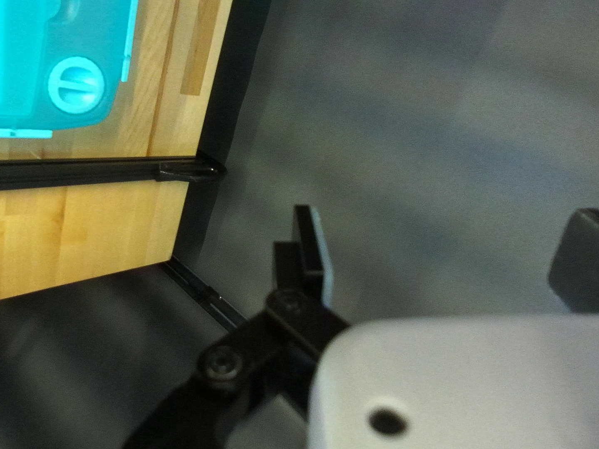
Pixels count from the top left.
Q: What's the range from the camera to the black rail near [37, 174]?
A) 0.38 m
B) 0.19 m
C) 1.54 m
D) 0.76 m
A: A)
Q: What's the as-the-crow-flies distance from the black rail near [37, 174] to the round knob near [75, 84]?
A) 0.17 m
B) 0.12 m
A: B)
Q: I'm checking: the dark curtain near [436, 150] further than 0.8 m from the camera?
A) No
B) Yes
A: A)
